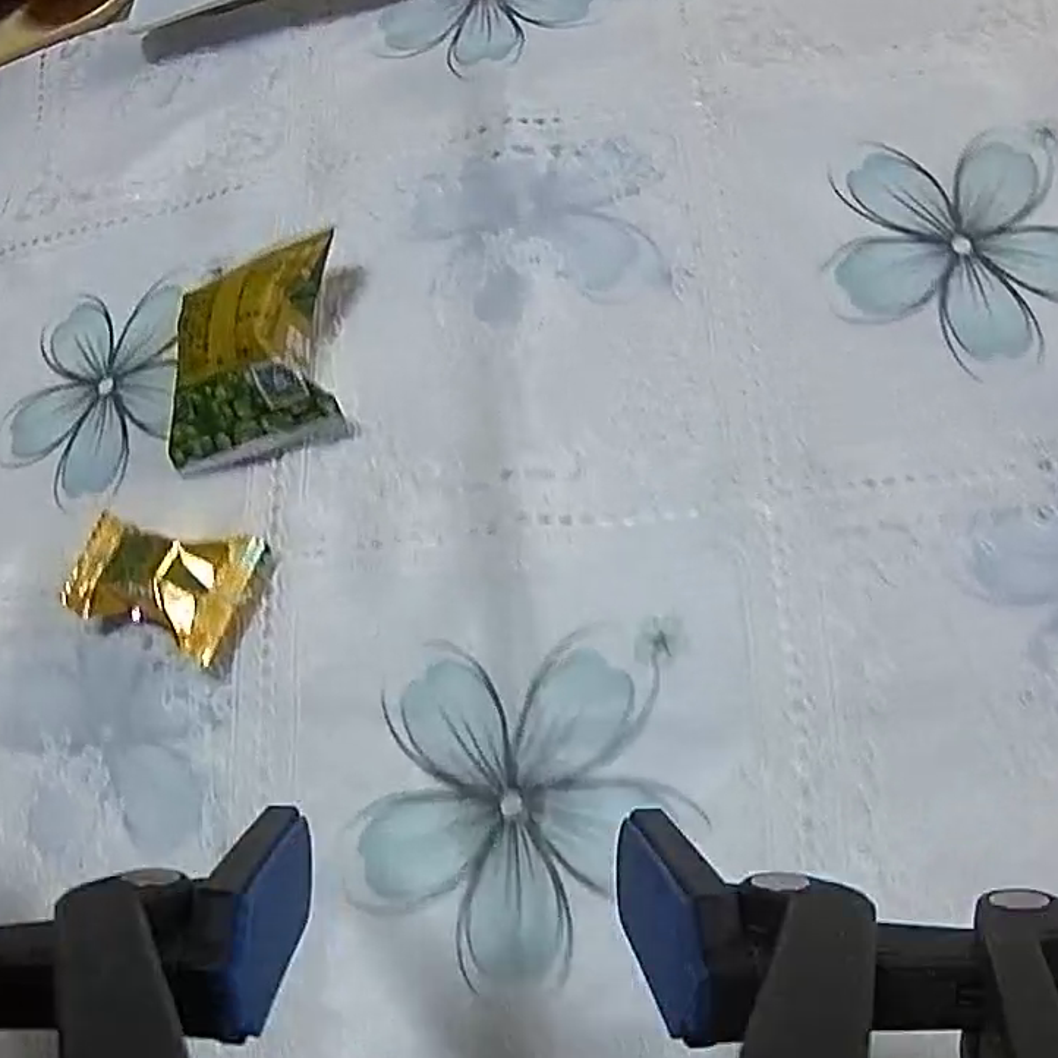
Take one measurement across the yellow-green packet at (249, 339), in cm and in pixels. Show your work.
Physical span: about 5.3 cm
Endpoints: (244, 264), (258, 457)
Span in pixels = sqrt((258 - 244)^2 + (457 - 264)^2) = 194 px
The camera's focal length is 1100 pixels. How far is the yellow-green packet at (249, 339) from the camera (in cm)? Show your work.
Depth = focal length * physical span / span in pixels = 1100 * 5.3 / 194 = 30.1 cm
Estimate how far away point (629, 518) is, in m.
0.26
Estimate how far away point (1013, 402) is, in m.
0.24
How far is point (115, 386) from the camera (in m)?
0.32
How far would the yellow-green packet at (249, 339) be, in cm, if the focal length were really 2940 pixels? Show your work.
Depth = focal length * physical span / span in pixels = 2940 * 5.3 / 194 = 80.3 cm
